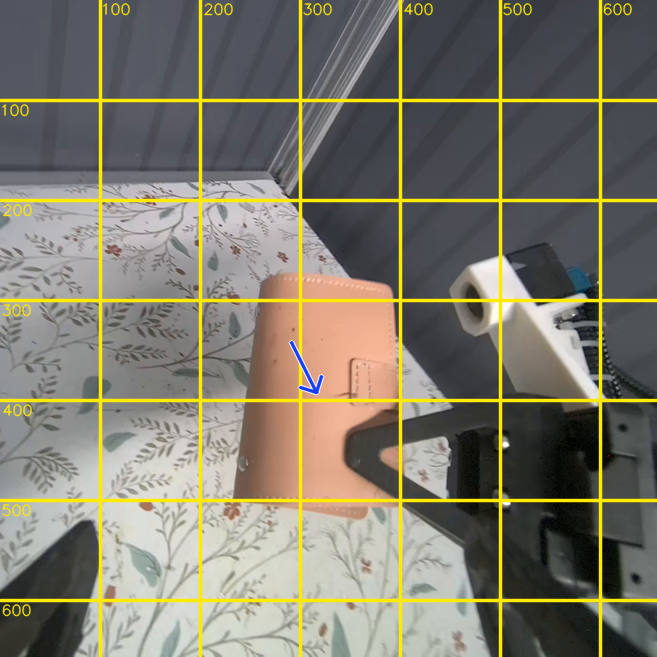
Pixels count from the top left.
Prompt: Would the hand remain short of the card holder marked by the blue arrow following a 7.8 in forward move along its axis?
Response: No.

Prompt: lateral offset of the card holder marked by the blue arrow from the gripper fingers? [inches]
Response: It comes to 0.8 in to the right.

